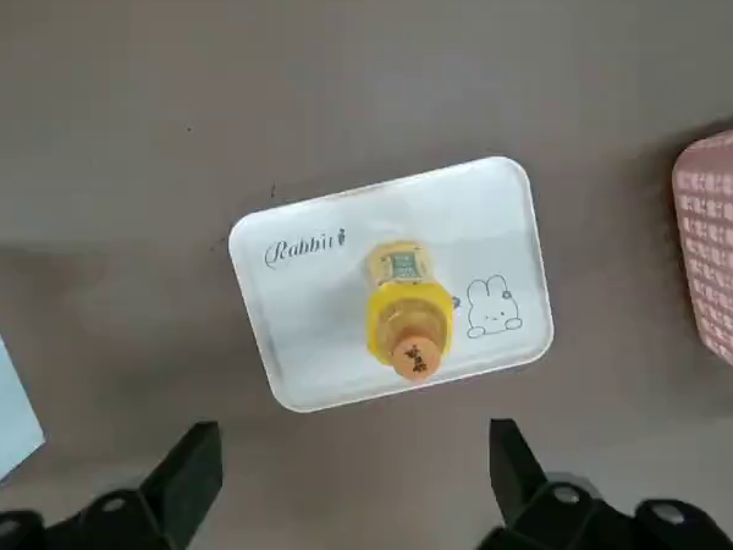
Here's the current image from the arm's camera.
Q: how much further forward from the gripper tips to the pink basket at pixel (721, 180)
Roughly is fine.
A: The pink basket: 0.24 meters.
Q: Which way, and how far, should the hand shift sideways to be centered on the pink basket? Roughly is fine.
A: It comes to 0.28 meters to the right.
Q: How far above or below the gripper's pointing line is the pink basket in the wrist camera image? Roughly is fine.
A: Roughly 0.09 meters up.
